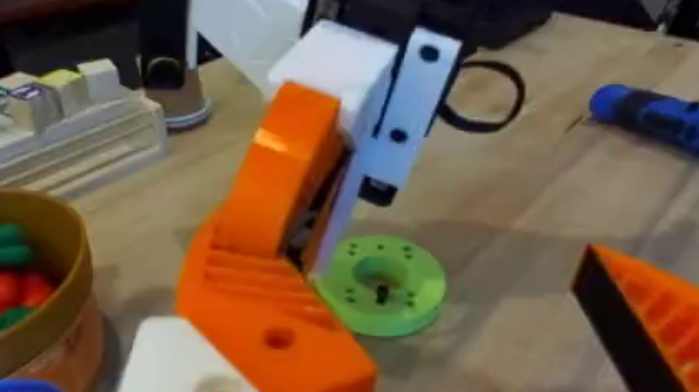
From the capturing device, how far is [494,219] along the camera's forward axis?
1.658 ft

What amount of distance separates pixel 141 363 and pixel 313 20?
17.4 cm

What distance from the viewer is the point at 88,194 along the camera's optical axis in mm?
513

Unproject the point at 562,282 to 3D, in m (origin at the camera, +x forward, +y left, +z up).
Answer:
(0.443, -0.151, -0.062)

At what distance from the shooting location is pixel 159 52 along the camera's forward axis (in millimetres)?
349

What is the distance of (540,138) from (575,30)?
0.349m

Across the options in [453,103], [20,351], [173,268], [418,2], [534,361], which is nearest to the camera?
[418,2]

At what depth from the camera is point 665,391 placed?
0.129 m

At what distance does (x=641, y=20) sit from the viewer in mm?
2029

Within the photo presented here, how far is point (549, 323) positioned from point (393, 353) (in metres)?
0.109

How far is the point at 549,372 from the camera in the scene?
371 millimetres

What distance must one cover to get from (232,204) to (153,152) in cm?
41.2

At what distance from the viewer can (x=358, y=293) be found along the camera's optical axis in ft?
1.297

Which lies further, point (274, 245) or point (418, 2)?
point (418, 2)

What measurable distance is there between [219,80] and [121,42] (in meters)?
1.267

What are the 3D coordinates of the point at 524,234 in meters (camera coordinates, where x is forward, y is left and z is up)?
(0.489, -0.137, -0.031)

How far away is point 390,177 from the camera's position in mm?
270

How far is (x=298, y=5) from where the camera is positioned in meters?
0.263

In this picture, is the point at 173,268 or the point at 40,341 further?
the point at 173,268

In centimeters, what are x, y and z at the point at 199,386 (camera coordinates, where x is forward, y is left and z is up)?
(10.6, 2.7, -3.5)

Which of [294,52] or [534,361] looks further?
[534,361]

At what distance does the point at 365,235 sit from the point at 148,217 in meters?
0.180

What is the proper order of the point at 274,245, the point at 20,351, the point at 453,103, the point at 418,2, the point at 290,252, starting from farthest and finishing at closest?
the point at 453,103 > the point at 20,351 > the point at 418,2 > the point at 290,252 > the point at 274,245
